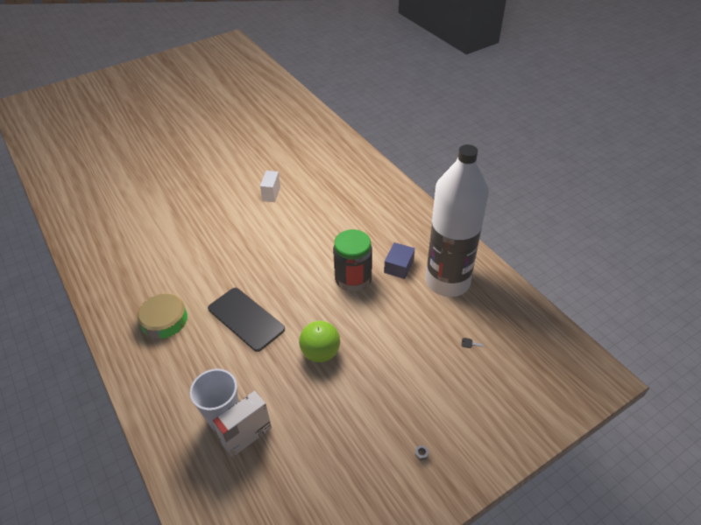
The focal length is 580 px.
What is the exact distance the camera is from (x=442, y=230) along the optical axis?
100.6 cm

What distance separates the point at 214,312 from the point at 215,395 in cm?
19.6

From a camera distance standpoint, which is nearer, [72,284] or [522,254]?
[72,284]

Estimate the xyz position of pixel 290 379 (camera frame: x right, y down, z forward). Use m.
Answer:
(-0.103, 0.201, 1.001)

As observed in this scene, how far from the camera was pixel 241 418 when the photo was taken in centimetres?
86.5

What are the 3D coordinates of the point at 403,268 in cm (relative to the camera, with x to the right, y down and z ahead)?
(10.3, 1.1, 112.9)

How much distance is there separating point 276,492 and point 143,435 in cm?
24.1

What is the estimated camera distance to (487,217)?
251.9 cm

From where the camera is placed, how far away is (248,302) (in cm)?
110.8

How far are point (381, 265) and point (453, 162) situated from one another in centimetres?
173.3

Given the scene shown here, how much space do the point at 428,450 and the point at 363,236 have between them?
39.6cm

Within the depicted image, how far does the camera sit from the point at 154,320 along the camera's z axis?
104.9 cm

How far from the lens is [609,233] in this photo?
244.0 cm

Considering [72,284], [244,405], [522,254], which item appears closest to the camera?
[244,405]

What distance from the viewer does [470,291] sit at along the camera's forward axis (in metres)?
1.126

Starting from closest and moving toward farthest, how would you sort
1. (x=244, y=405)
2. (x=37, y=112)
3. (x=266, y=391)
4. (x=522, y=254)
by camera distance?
(x=244, y=405), (x=266, y=391), (x=37, y=112), (x=522, y=254)

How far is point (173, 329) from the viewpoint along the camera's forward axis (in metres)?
1.053

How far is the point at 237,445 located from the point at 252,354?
0.182 m

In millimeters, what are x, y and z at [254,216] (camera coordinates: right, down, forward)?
(-211, -101, 1283)

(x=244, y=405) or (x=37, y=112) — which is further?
(x=37, y=112)

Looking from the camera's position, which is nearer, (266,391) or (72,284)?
(266,391)

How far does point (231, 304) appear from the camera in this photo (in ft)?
3.628

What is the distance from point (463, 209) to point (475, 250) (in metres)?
0.122
